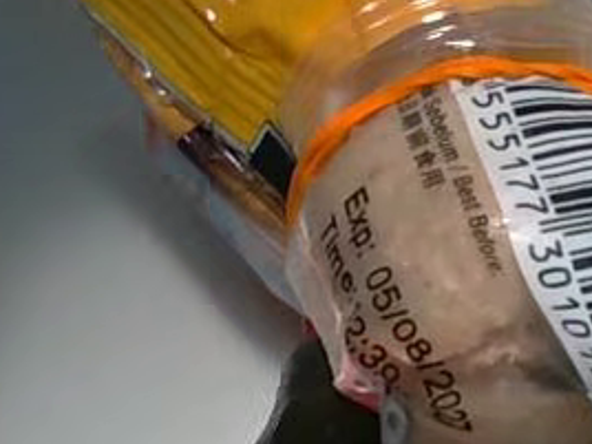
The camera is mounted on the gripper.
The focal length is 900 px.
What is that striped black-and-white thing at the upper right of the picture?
It's a barcode printed on the packaging.

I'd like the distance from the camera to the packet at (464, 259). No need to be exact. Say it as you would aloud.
six centimetres

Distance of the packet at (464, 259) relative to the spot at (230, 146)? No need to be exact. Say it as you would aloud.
four centimetres

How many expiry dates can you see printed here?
Just one.

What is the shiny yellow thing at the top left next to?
It's next to a clear plastic package with beige contents.

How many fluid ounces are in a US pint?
There are 16 US fluid ounces in a US pint.

